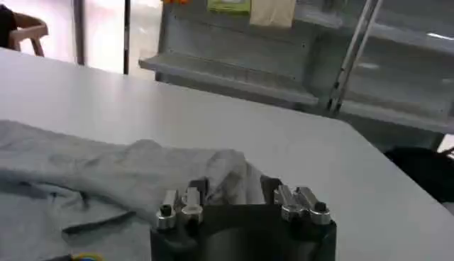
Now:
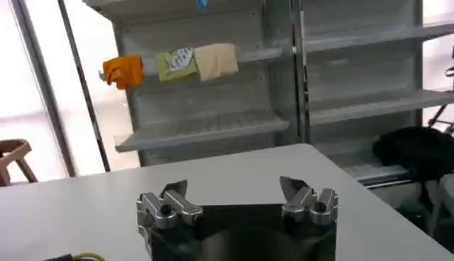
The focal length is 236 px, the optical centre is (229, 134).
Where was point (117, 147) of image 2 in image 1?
[140, 61]
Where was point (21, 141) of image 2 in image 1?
[40, 22]
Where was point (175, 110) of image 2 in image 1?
[206, 47]
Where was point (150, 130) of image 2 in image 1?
[176, 58]
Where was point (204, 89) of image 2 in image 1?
[244, 37]
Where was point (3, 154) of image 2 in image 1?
[18, 28]
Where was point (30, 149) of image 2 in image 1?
[46, 33]
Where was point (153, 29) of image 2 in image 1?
out of view
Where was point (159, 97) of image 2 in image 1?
[195, 27]
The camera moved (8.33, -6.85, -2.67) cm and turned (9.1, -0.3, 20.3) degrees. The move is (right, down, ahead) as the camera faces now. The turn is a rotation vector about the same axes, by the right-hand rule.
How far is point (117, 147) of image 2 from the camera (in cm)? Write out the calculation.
Match in image 1: (140, 61)
Lens distortion: small
Without the rotation = (140, 61) rotated by (-9.1, 0.3, -20.3) degrees = (131, 134)
Shift in x = 131 − 117 = 14 px
Pixels from centre = 131 − 229 = -98 px
Depth = (focal length × move right − pixels from centre × move ahead) / shift = (236 × 8.33 − (-98) × (-2.67)) / 14 = (1965.88 − 261.66) / 14 = 1704.22 / 14 = 121.7 cm
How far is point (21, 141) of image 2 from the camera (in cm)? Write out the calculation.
Match in image 1: (40, 22)
Lens distortion: small
Without the rotation = (40, 22) rotated by (-9.1, 0.3, -20.3) degrees = (29, 132)
Shift in y = 132 − 141 = -9 px, too small to triangulate
Depth by eye ≈ 161.5 cm
